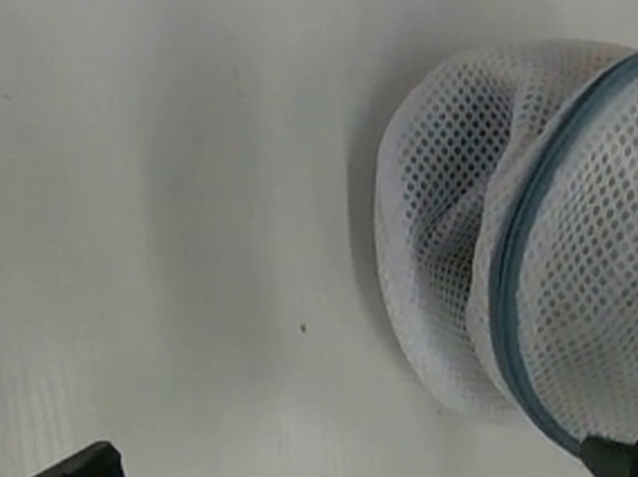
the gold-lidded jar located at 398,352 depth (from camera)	not in this picture
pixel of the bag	634,242
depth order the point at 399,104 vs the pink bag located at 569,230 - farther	not in this picture
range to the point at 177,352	32.0 cm
